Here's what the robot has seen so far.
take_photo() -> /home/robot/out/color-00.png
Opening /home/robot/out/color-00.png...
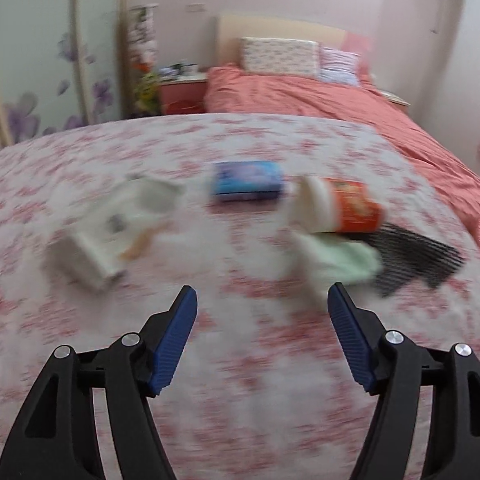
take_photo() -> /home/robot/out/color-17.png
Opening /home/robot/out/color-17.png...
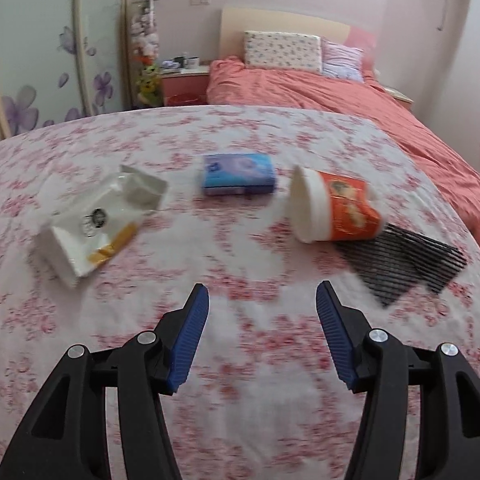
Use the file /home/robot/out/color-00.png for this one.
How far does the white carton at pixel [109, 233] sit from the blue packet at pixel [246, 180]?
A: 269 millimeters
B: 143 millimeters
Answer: B
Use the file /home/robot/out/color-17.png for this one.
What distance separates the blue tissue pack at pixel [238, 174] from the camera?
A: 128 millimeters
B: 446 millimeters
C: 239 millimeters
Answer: C
